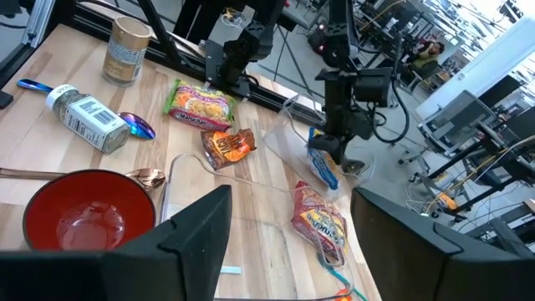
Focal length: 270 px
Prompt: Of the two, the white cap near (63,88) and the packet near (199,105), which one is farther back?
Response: packet

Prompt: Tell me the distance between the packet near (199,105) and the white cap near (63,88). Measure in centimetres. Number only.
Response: 22.4

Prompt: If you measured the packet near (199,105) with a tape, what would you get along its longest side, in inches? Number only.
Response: 5.4

